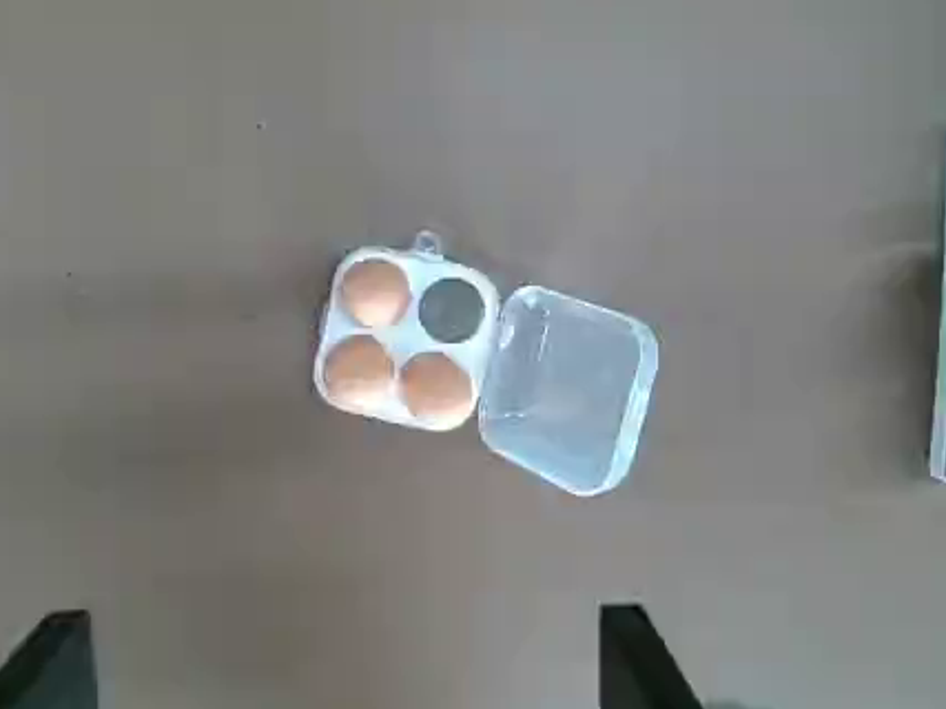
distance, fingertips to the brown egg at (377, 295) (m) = 0.349
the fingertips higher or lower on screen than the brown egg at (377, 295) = lower
